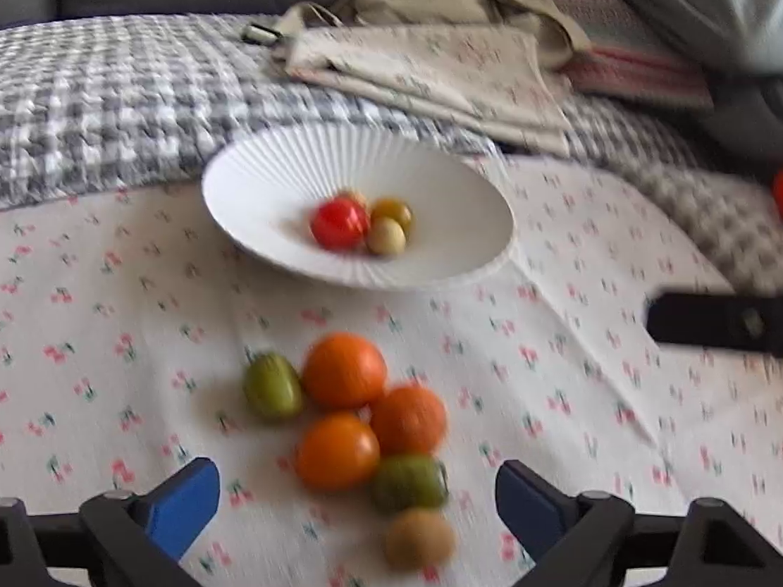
**If you kept only the pixel columns with index below width / 2, would the part of the cherry-print cloth located at (53, 354) still be visible?**
yes

**With y pointing up, when moving the mouse from the green fruit located at (405, 481) to the red tomato located at (338, 224), is the vertical offset positive or negative?**
positive

